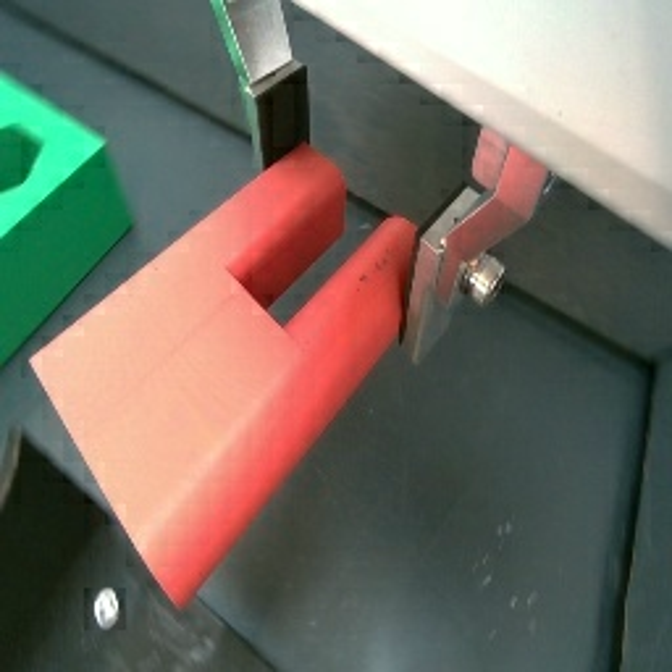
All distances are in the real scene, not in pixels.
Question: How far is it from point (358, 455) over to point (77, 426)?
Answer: 0.143 m

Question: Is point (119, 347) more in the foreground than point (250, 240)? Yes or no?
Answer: Yes

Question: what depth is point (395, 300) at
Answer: 0.130 m

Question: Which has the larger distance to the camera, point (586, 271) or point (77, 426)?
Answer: Point (586, 271)

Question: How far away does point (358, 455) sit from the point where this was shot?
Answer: 0.215 m

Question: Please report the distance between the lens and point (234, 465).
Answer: 0.100 m

